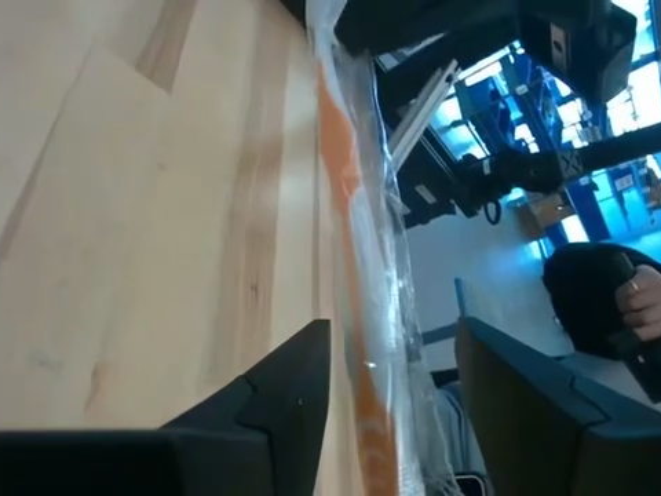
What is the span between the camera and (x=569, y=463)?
0.059 m

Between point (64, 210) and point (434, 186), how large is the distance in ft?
1.732

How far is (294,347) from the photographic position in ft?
0.284

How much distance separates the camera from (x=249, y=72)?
1.109 feet

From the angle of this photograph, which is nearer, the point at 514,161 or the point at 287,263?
the point at 287,263

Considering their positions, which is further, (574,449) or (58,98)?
(58,98)

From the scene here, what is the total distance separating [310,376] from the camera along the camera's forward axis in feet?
0.255

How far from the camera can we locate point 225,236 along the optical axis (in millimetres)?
254

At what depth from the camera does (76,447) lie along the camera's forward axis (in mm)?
36

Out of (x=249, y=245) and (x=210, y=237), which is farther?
(x=249, y=245)

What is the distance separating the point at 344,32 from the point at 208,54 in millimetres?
192

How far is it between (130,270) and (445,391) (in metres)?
0.702

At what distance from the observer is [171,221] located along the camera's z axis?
0.227 metres

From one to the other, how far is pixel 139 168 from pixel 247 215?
0.070 meters

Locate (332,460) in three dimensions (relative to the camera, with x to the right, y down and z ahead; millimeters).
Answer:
(1, 123, 257)

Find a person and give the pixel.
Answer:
[610, 290]

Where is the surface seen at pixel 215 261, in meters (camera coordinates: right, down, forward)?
(-0.061, 0.007, 0.241)

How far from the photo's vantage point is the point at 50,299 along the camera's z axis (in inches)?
6.64
